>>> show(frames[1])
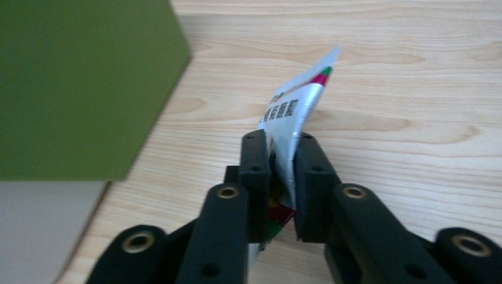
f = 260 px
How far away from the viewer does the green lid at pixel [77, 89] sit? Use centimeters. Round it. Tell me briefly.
Estimated at 12 cm.
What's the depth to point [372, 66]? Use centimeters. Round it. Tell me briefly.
18 cm from the camera.
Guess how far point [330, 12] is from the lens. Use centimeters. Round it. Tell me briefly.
Estimated at 23 cm.
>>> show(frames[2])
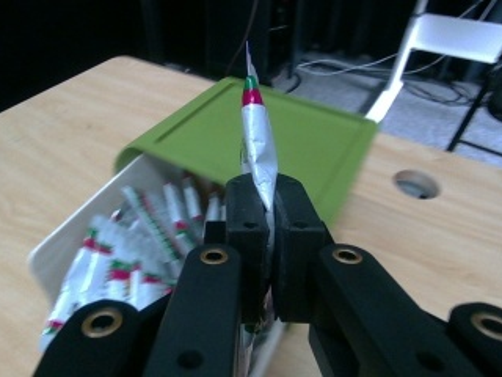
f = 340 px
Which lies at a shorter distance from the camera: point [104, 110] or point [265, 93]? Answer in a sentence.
Point [265, 93] is nearer.
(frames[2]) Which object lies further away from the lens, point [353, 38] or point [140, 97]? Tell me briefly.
Point [353, 38].
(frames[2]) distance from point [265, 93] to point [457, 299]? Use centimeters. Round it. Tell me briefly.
Somewhere around 24 cm.
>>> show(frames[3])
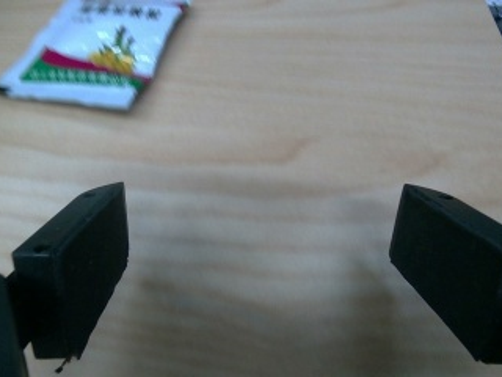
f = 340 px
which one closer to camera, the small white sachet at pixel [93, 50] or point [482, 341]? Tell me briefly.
point [482, 341]
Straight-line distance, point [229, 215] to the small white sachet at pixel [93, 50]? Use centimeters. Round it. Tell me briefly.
Best guess: 10 cm.
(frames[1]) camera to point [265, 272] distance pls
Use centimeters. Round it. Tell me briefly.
About 12 cm from the camera.
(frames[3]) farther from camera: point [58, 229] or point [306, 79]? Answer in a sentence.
Point [306, 79] is more distant.
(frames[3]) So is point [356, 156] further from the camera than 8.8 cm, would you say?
Yep.
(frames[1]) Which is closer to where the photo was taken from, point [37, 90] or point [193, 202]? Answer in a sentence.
Point [37, 90] is in front.
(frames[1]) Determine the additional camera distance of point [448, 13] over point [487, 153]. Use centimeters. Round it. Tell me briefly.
By about 7 cm.
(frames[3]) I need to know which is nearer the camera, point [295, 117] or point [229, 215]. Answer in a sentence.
Point [229, 215] is nearer.
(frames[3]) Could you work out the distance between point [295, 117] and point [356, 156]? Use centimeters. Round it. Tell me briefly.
Looks like 3 cm.
